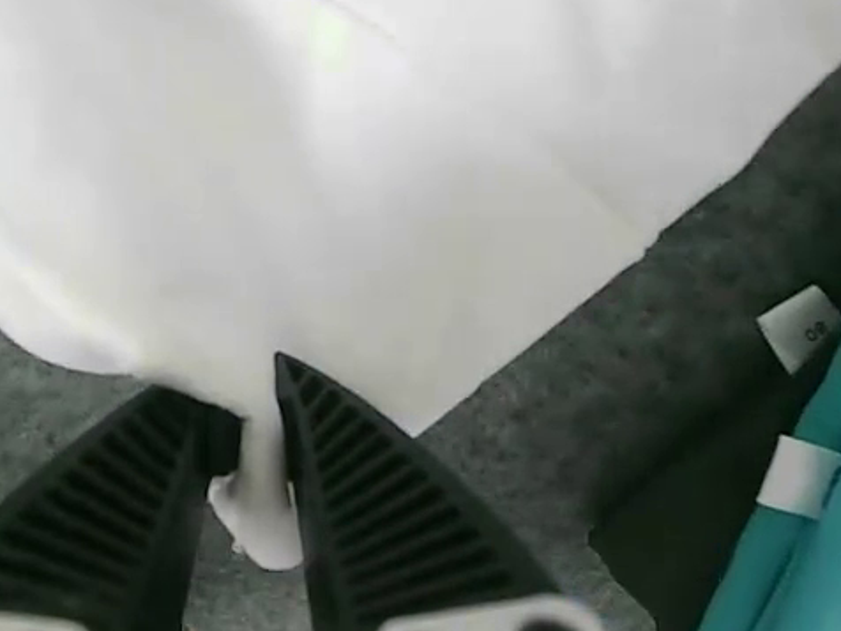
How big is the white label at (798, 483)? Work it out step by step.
Real size ≈ 1.4 cm
Endpoints: (788, 512), (813, 444)
Apparent size = √((813 - 788)² + (512 - 444)²) = 72 px
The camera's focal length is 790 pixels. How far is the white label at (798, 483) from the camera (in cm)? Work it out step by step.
Distance = focal length × real size / apparent size = 790 × 1.4 / 72 = 15.4 cm
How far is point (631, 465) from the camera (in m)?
0.198
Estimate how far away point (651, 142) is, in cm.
14.7
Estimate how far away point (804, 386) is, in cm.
16.9
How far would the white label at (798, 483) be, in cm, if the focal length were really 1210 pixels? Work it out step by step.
Distance = focal length × real size / apparent size = 1210 × 1.4 / 72 = 23.5 cm
